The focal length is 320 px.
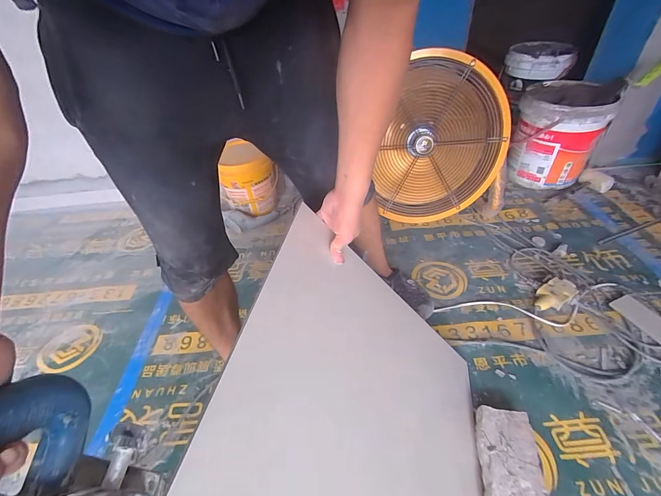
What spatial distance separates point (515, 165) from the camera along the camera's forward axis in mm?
1279

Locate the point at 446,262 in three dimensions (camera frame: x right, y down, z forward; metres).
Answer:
(0.390, 0.050, 1.065)

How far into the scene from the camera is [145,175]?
0.45 metres

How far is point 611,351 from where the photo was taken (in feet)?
2.60

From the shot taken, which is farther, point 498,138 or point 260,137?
point 498,138

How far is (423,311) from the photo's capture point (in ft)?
2.86

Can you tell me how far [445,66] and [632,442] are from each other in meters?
1.04

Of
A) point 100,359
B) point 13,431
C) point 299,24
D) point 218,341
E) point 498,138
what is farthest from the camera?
point 498,138

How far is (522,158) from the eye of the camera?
1.25m

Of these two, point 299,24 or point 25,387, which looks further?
point 299,24

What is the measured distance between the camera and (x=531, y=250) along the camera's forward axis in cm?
105.1

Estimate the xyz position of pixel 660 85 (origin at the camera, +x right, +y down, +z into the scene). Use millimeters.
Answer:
(1159, -572, 1111)

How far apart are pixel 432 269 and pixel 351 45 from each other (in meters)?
0.79

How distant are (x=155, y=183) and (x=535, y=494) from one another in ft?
2.74

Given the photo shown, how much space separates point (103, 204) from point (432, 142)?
1452 mm

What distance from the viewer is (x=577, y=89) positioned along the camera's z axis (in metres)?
1.17

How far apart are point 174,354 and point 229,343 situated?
321 mm

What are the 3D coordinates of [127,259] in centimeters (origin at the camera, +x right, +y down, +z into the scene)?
(-79.0, 4.6, 123.1)

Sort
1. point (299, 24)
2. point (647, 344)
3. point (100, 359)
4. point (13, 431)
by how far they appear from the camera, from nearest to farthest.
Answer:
point (13, 431) < point (299, 24) < point (647, 344) < point (100, 359)

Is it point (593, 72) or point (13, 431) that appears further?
point (593, 72)

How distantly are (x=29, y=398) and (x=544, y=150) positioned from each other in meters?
1.48

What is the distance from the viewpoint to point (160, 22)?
37.5cm

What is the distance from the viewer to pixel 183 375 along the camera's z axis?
84.7 cm
